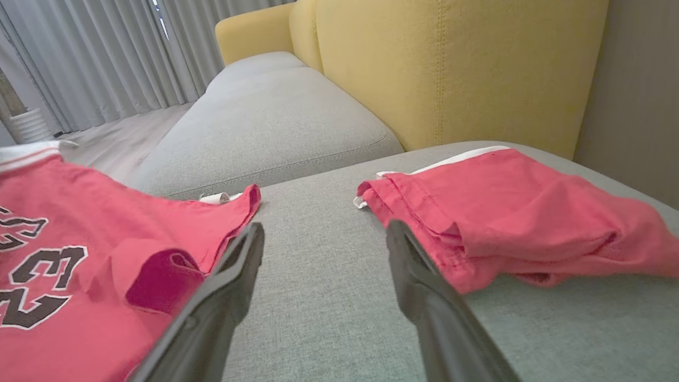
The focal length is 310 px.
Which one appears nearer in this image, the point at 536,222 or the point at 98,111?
the point at 536,222

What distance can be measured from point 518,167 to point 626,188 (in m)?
0.121

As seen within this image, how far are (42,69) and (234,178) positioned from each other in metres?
3.816

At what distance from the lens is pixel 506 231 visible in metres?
0.168

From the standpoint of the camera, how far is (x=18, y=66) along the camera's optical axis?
2.714 m

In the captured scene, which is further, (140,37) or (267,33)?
(140,37)

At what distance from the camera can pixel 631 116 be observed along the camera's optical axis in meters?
0.511

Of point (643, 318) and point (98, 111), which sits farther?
point (98, 111)

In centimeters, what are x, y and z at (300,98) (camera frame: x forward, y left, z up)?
(79.5, 10.2, 23.7)

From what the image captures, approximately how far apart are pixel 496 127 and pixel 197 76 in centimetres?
341.2

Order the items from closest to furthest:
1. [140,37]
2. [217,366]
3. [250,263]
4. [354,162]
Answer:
[217,366]
[250,263]
[354,162]
[140,37]

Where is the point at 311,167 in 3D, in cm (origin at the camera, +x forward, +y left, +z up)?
(53.4, 4.9, 4.1)

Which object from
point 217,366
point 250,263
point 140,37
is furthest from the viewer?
point 140,37

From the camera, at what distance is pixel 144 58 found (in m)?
3.037

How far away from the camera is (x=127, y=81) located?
3.090 metres

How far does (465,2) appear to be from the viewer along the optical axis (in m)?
0.437

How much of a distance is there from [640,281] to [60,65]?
4218 mm

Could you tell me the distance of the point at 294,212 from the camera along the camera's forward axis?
0.304 metres

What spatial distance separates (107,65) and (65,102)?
2.020 feet

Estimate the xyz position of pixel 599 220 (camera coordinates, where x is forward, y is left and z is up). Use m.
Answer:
(0.182, -0.151, -0.017)

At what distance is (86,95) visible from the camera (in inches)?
119.57

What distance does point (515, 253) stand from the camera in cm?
16.6

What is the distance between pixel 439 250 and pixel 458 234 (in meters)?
0.021
